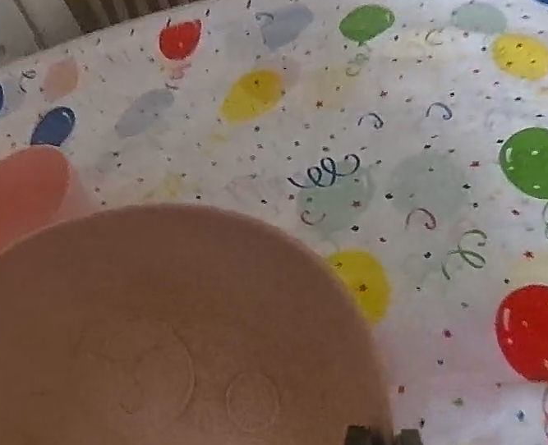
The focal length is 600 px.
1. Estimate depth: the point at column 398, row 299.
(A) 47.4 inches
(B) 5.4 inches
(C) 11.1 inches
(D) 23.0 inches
C
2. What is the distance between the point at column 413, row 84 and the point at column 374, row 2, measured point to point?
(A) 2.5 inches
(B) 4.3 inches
B
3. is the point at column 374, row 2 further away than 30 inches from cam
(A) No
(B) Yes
A
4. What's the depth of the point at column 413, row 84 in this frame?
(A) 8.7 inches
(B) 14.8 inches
B
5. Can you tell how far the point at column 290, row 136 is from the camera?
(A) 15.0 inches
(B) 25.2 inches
A
